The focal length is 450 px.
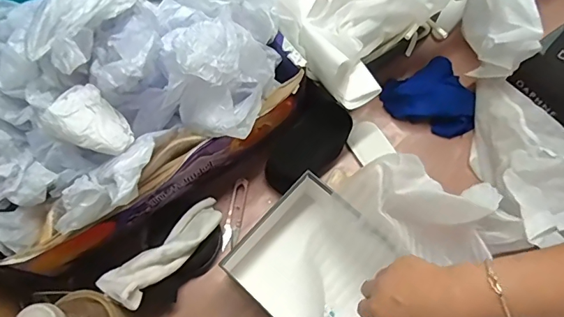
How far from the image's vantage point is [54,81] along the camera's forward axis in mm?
455

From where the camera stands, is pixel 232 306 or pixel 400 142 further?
pixel 400 142

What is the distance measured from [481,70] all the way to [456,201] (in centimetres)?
26.4

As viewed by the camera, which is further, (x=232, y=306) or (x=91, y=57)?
(x=232, y=306)

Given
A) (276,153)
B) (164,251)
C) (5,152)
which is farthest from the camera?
(276,153)

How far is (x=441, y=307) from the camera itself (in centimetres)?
40.2

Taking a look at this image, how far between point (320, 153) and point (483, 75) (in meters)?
0.261

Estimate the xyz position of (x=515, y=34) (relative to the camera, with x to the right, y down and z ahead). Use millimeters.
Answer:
(282, -149, 540)

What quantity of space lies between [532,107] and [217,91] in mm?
434

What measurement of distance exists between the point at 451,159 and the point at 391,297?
11.98 inches

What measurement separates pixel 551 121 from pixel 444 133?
0.442 ft

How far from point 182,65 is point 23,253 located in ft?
0.840

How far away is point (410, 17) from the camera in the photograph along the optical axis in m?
0.593

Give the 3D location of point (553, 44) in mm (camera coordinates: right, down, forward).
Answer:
(357, -150, 588)

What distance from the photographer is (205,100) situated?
47.7 centimetres

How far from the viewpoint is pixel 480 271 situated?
397mm

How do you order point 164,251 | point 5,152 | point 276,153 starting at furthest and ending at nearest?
point 276,153
point 164,251
point 5,152

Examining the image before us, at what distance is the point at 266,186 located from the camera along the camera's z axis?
63.6 centimetres

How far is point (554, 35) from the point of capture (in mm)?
583

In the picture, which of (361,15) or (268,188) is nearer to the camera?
(361,15)

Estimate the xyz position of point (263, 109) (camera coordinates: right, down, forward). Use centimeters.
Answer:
(-2.2, -5.8, 52.3)

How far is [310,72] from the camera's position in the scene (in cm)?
57.4

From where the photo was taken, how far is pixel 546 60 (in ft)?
2.007
